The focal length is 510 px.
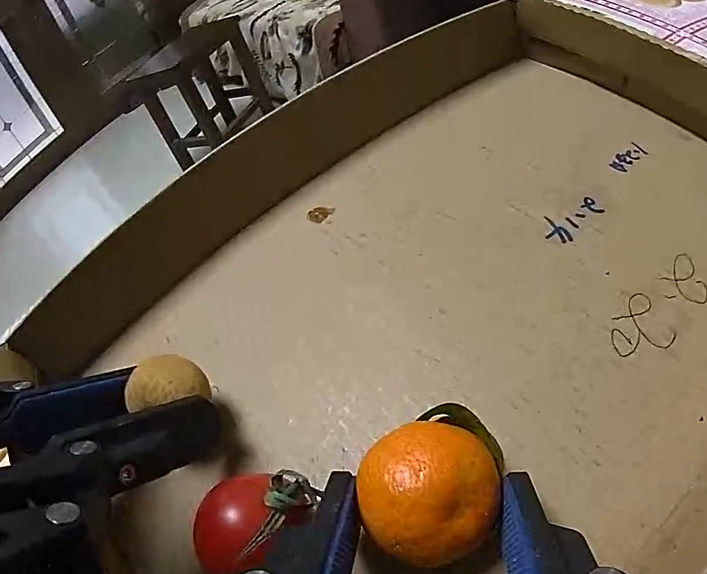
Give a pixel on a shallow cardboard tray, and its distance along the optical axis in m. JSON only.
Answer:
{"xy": [494, 284], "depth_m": 0.165}

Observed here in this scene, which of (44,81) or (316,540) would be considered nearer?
(316,540)

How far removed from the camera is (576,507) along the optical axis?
115mm

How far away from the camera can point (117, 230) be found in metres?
0.190

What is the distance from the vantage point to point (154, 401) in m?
0.143

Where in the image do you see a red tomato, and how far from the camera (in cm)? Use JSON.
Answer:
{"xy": [234, 522], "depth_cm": 10.7}

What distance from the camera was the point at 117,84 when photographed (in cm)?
261.2

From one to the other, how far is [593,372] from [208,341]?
13.6 centimetres

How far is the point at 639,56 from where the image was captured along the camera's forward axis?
194 millimetres

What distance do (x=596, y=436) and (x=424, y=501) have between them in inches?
2.33

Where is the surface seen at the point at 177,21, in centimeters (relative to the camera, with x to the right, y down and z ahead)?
(-109.4, -161.5, 263.3)

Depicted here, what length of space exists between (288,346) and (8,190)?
10.199 feet

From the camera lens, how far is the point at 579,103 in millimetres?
217

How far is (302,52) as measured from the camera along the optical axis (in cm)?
154.7

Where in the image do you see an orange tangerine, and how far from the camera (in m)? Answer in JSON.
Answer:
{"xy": [429, 494], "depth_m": 0.099}

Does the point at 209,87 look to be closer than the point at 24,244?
Yes

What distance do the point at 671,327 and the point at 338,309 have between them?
0.369 feet

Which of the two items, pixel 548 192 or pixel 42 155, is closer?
pixel 548 192

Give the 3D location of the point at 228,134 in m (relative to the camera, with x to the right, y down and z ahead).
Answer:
(-0.470, -0.572, 1.792)

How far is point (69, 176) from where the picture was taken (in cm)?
242.9
